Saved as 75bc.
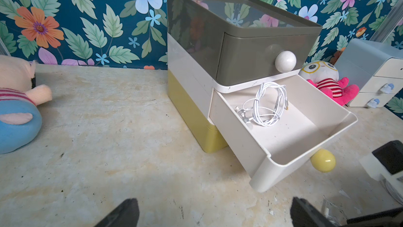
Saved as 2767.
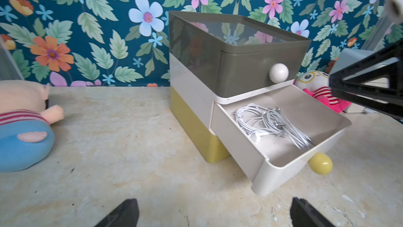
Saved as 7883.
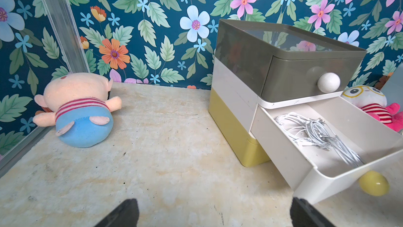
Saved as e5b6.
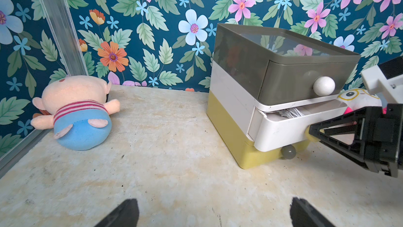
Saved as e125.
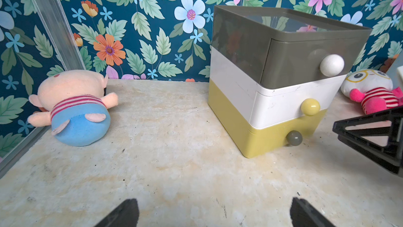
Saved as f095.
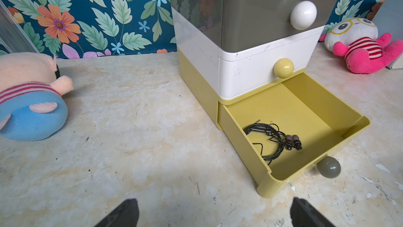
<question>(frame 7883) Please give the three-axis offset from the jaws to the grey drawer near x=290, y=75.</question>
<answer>right by 4.0 inches, then up by 1.2 inches, then forward by 6.4 inches</answer>
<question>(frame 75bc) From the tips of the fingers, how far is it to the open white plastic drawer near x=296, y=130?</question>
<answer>8.7 inches</answer>
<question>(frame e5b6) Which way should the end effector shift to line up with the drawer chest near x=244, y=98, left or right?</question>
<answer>right</answer>
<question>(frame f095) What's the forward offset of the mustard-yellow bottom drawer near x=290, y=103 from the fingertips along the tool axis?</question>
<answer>10.2 inches</answer>
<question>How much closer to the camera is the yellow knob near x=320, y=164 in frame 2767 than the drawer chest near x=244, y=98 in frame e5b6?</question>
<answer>2.7 inches</answer>
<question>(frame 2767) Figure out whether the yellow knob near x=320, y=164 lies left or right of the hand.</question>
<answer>right</answer>
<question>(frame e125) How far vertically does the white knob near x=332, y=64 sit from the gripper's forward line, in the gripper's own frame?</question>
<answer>up by 1.7 inches</answer>
